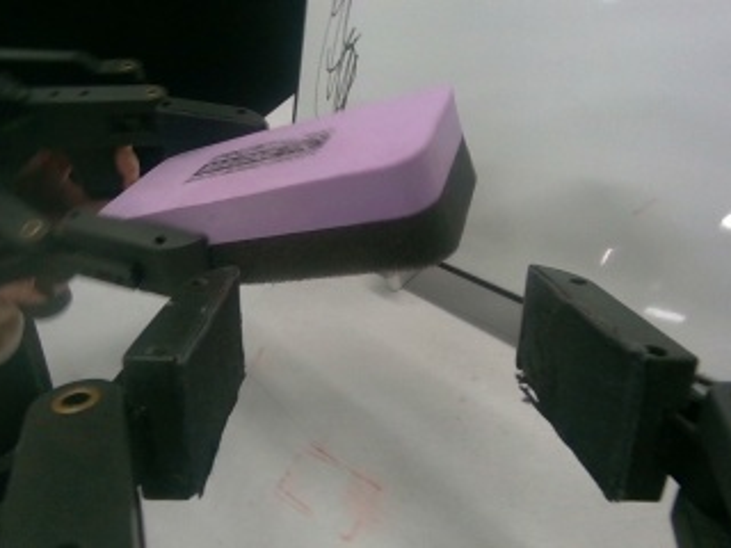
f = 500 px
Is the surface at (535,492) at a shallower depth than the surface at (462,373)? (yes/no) yes
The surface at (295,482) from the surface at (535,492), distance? approx 0.099 m
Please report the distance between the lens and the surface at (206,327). I'd say 0.072 m.
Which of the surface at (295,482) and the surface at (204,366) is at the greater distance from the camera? The surface at (295,482), it's more distant.
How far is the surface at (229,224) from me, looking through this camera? Roughly 0.128 m from the viewpoint.
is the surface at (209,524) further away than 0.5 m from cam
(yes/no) no
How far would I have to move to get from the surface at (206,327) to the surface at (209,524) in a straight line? Around 0.184 m, point to point.
